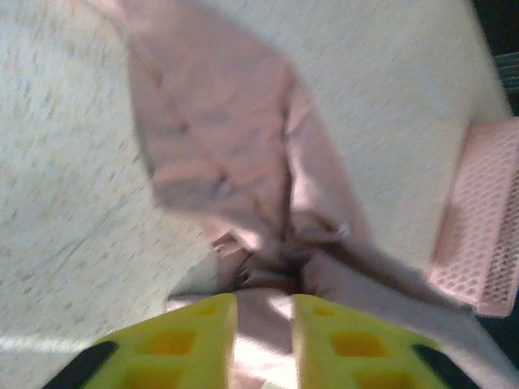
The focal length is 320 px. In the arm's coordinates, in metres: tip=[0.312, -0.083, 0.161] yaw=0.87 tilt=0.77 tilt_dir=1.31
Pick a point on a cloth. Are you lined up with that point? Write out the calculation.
Cloth: pixel (237, 147)
Going straight down, the gripper lands at: (112, 216)
Gap right in the picture ≈ 0.101 m
Gap up in the picture ≈ 0.043 m
Picture right, in the arm's axes = (cos(yaw), sin(yaw)) = (cos(0.87), sin(0.87)) = (0.645, 0.764)
Picture up, in the arm's axes = (-sin(yaw), cos(yaw)) = (-0.764, 0.645)
Move = gap right × picture right + gap up × picture up = 0.101 × (0.645, 0.764) + 0.043 × (-0.764, 0.645) = (0.032, 0.105) m
New position = tip + move = (0.312, -0.083) + (0.032, 0.105) = (0.344, 0.022) m
Distance to move = √(0.032² + 0.105²) = 0.110 m
Lined up (within 0.02 m)? 0.110 ≥ 0.02, so no
